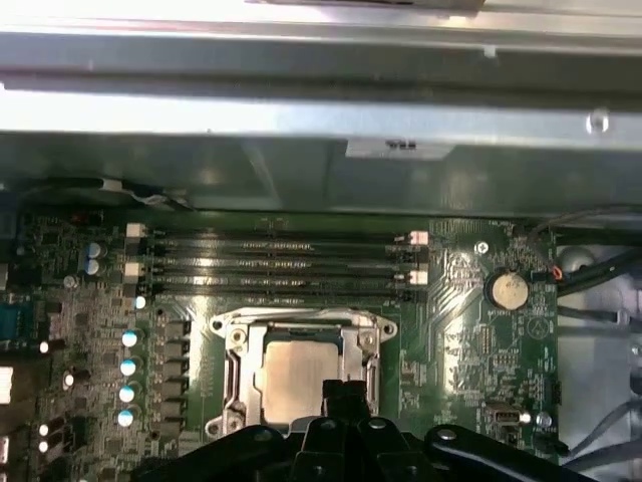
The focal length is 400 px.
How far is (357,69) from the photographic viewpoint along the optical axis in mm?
75

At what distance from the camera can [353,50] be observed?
7.5 cm

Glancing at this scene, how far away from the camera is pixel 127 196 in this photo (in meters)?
0.20

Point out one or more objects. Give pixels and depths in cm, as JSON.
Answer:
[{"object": "cpu cover", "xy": [236, 346], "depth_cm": 21.2}]

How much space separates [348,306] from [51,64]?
0.17m

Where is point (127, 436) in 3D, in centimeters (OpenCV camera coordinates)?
(-10.3, 10.3, 21.3)

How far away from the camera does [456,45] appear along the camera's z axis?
7.3cm

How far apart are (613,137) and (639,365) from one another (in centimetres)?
22.6

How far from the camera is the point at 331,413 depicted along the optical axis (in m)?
0.13

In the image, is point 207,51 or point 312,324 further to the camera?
point 312,324

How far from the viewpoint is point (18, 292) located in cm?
21.4

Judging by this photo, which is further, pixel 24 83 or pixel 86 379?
pixel 86 379

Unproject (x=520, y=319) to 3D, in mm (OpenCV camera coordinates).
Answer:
(113, 42, 222)

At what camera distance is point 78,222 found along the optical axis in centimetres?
22.1

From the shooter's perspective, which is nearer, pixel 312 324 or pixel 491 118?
pixel 491 118

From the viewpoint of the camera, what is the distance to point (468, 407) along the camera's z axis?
21.8 cm

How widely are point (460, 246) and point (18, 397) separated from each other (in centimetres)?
24.0
